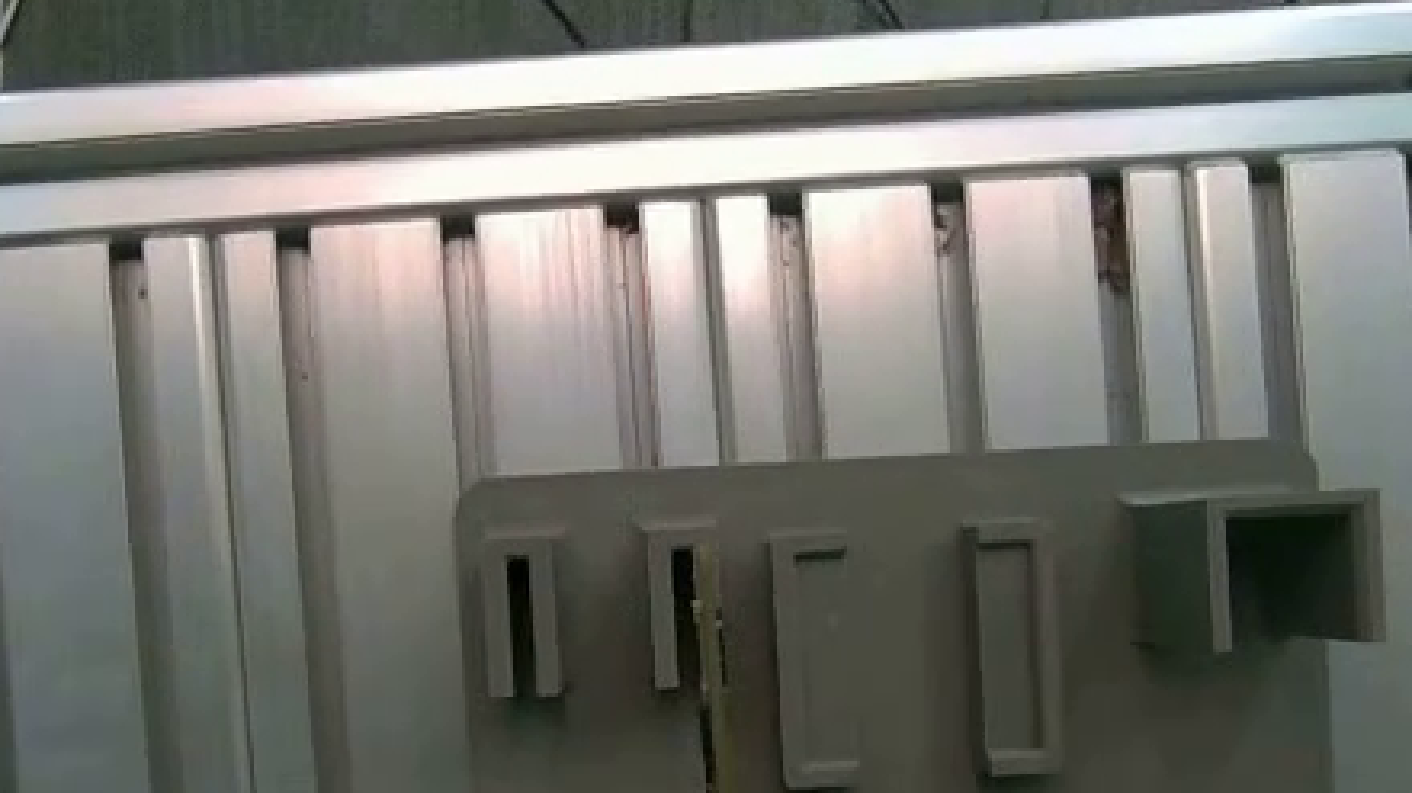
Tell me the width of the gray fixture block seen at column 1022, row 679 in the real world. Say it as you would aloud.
Two centimetres.
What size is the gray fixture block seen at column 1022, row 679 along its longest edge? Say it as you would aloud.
Six centimetres.
